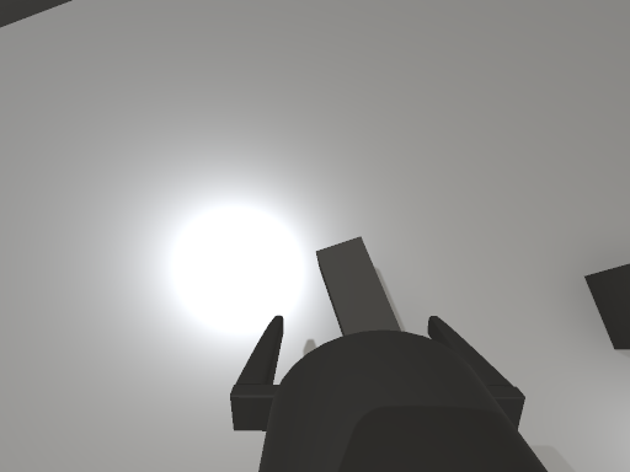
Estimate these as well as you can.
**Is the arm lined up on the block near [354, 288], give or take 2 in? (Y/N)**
Y

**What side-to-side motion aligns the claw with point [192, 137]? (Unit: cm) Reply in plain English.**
With respect to the gripper tips, the lateral displacement of point [192, 137] is 14.5 cm left.

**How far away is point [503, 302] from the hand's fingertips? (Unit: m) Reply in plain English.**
The distance from the fingertips to point [503, 302] is 0.113 m.

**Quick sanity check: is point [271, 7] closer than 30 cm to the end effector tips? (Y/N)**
N

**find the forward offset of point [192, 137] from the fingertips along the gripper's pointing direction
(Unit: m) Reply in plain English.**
The approach depth from the fingertips to point [192, 137] is about 0.140 m.

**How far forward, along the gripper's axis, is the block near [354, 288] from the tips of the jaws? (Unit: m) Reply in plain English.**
The approach-axis offset between the TCP and the block near [354, 288] is 0.006 m.

